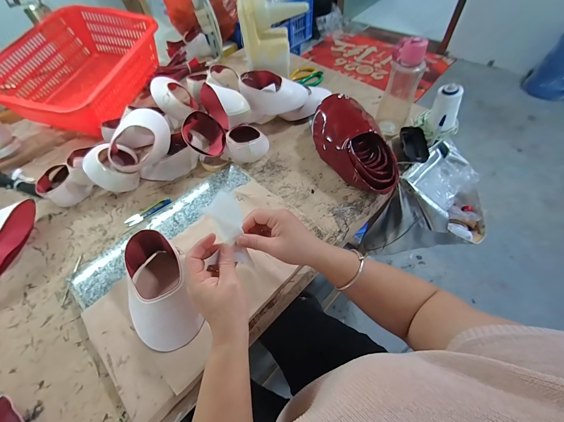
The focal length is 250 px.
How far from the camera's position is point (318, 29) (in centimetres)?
220.4

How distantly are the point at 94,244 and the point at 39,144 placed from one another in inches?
15.56

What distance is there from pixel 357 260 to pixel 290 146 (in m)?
0.37

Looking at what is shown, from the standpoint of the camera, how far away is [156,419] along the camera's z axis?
1.103ft

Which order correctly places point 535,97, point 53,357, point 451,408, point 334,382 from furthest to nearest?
point 535,97
point 53,357
point 334,382
point 451,408

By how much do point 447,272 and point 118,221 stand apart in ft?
4.11

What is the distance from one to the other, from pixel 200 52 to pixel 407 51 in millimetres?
679

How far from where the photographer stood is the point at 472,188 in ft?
2.08

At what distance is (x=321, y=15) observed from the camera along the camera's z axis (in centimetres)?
215.5

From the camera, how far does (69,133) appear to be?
2.307 ft

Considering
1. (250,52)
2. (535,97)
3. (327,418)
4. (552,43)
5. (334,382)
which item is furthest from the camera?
(535,97)

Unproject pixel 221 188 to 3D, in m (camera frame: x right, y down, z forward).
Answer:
(-0.134, -0.050, 0.551)

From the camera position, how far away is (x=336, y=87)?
76.1 cm

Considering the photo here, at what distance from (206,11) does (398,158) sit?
0.71 meters

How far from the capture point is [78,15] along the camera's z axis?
0.75m

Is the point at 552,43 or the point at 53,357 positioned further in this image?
the point at 552,43

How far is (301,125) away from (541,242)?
4.341 ft

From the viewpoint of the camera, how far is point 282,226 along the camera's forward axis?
333 mm

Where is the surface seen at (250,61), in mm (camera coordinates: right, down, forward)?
(-88, -424, 702)

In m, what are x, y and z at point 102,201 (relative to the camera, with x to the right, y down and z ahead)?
(-0.416, -0.022, 0.576)

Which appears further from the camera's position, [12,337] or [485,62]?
[485,62]

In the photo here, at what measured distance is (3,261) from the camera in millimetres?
495
